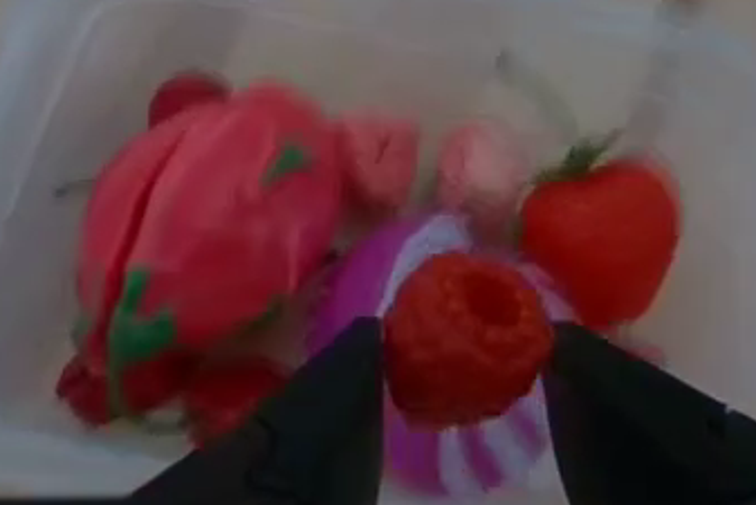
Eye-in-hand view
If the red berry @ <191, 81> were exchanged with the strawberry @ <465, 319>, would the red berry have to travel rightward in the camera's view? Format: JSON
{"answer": "yes"}
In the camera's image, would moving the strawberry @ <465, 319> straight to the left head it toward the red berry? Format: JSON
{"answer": "yes"}
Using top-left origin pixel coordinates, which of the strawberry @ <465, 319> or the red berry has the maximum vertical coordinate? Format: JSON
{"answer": "the strawberry"}
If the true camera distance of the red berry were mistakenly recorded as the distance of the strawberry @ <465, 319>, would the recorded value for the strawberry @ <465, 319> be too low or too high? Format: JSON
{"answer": "too high"}
